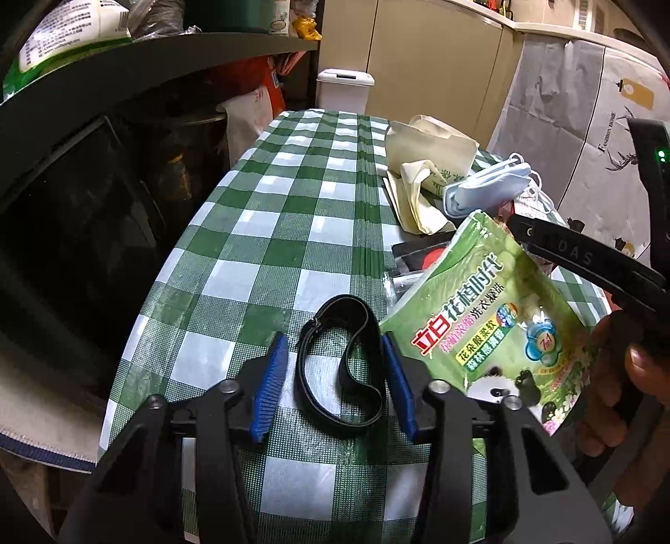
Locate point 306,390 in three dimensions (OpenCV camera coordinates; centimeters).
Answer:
(-1.3, 5.3, 10.7)

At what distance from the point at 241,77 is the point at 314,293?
610 millimetres

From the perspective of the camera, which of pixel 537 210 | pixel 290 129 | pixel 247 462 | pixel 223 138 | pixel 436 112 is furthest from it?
pixel 436 112

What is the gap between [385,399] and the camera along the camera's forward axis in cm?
11.1

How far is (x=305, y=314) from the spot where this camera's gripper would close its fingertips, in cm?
2.7

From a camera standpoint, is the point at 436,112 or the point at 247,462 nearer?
the point at 247,462

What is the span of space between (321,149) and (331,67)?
0.873 metres

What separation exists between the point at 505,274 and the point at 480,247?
2.1 centimetres

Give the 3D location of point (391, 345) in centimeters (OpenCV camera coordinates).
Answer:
(2.4, 3.2, 10.7)

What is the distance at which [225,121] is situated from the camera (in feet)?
1.228

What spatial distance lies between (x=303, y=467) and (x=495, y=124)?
139.5 cm

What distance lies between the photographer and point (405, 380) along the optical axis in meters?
0.082

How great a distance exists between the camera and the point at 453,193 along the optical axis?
0.676ft

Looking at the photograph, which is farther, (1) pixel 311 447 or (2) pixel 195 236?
(2) pixel 195 236

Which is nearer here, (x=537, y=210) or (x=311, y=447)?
(x=311, y=447)

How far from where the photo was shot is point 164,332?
12.6 centimetres

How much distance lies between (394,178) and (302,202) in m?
0.101

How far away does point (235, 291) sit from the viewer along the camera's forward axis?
153mm

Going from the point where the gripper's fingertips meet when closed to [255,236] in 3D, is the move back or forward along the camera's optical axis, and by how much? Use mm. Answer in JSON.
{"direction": "forward", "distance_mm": 55}

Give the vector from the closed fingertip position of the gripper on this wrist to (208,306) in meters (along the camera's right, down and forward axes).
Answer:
(-0.077, -0.014, 0.012)

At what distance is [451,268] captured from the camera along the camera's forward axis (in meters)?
0.129

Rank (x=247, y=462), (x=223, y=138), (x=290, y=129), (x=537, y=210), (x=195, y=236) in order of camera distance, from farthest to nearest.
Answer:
1. (x=223, y=138)
2. (x=290, y=129)
3. (x=537, y=210)
4. (x=195, y=236)
5. (x=247, y=462)

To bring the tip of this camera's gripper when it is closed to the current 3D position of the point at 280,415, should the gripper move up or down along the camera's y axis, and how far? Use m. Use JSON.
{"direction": "down", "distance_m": 0.035}

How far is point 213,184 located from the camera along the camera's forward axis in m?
0.481

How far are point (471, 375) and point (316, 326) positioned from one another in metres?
0.088

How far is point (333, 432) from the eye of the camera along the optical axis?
107 mm

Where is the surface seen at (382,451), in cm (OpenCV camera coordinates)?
(2.3, 8.7, 10.2)
